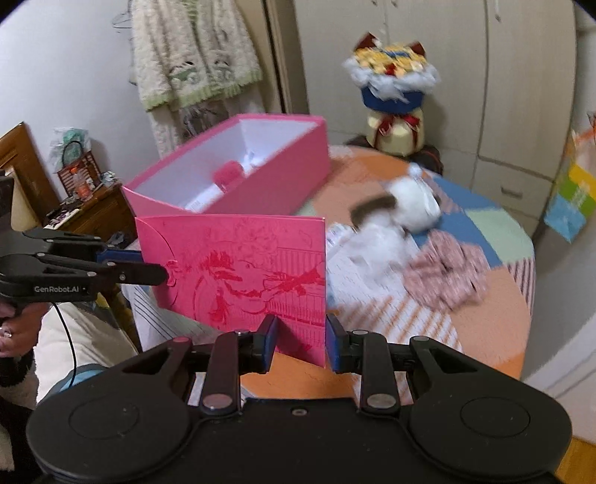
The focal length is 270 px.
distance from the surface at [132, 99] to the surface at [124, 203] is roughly 67.3 centimeters
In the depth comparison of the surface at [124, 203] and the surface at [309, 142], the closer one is the surface at [309, 142].
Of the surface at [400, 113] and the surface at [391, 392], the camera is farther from the surface at [400, 113].
